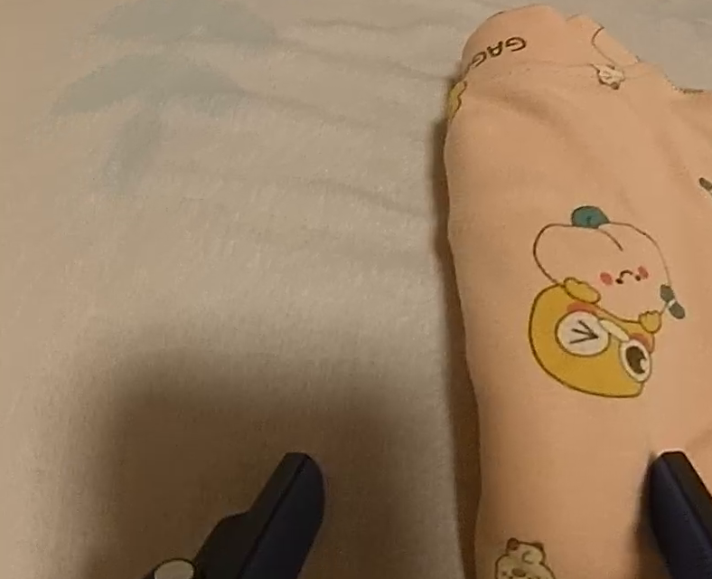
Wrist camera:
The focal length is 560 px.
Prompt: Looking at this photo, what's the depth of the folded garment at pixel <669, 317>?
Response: about 11.2 cm

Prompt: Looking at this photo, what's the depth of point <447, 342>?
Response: about 12.6 cm

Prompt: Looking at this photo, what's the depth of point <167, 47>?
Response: about 17.2 cm

